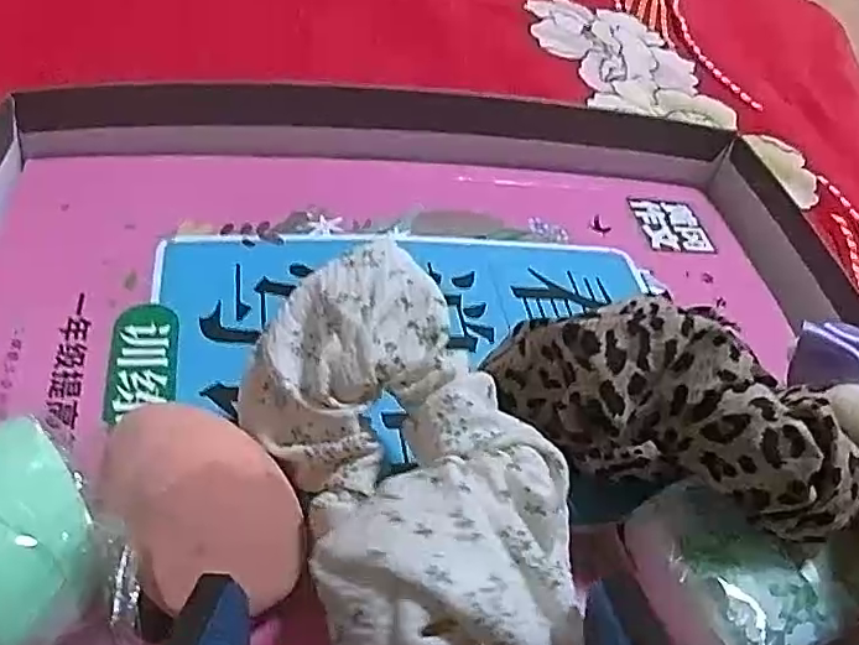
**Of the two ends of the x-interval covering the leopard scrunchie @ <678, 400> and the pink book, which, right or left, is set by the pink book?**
Left.

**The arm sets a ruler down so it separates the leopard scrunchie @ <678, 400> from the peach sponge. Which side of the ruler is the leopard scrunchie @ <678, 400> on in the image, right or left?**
Right.

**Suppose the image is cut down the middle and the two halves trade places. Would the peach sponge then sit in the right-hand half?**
Yes.

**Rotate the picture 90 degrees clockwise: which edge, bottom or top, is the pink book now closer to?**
Top.

